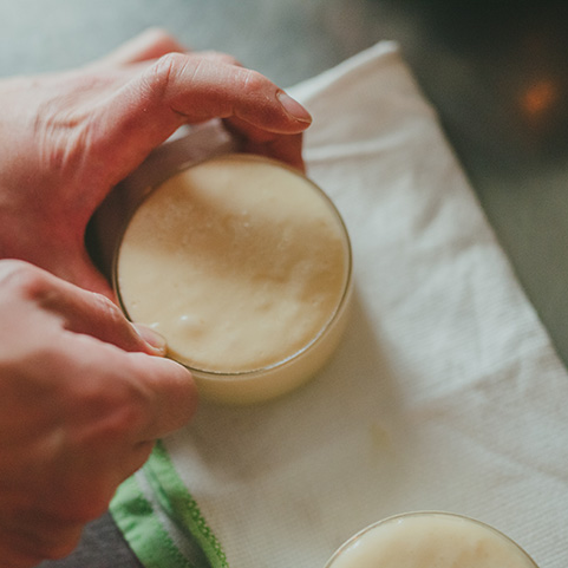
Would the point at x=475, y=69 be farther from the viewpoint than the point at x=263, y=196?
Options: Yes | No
Yes
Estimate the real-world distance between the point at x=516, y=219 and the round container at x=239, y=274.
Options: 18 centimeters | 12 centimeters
12 centimeters
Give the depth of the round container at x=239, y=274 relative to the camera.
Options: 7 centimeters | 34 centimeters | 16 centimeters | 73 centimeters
34 centimeters
